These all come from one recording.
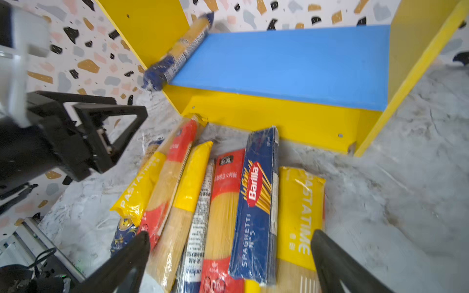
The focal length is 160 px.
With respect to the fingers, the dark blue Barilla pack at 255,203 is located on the right.
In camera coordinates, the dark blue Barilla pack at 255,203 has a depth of 27.9 cm.
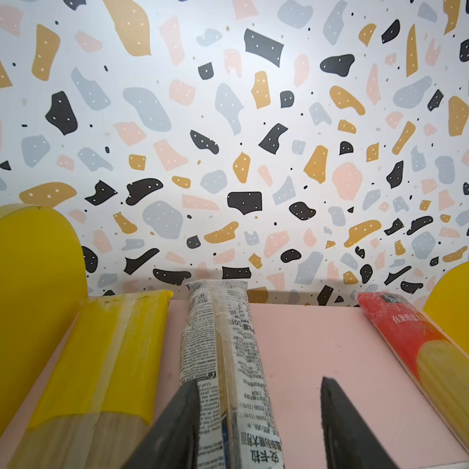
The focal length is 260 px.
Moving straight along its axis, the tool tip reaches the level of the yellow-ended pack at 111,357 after 9.9 cm.
